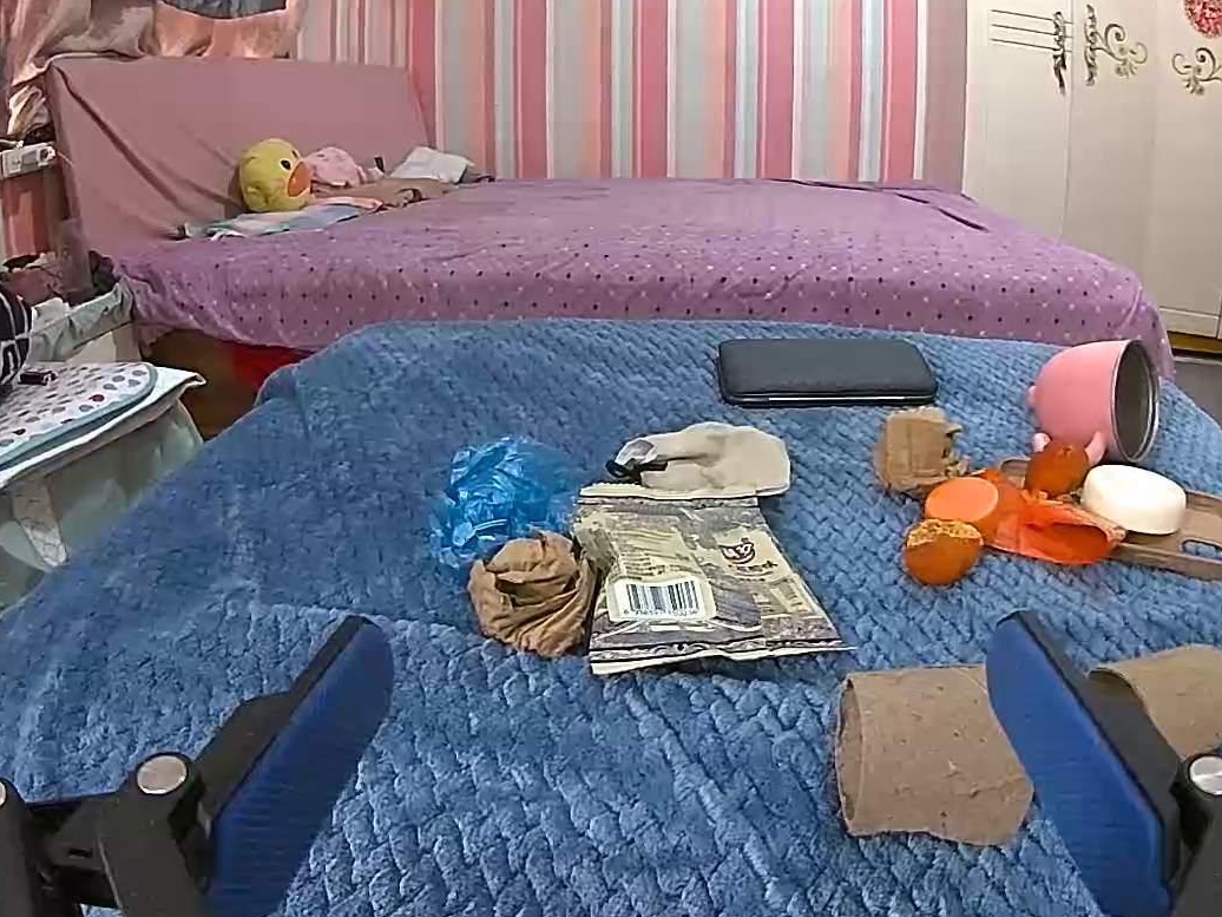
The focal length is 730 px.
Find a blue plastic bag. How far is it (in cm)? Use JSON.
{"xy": [492, 484], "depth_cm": 30.3}
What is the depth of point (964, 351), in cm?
56.0
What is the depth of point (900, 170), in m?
2.863
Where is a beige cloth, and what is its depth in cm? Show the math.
Pixel: (710, 460)
Edges: (610, 461), (789, 461)
Size in the image = 789 - 610 = 179 px
Physical size ≈ 9.2 cm
Depth = focal length × physical size / size in the image = 730 × 9.2 / 179 = 37.5 cm
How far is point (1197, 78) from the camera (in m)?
2.008
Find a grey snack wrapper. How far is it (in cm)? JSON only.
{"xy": [698, 584], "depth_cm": 27.0}
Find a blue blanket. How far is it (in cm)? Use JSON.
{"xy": [569, 850], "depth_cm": 18.3}
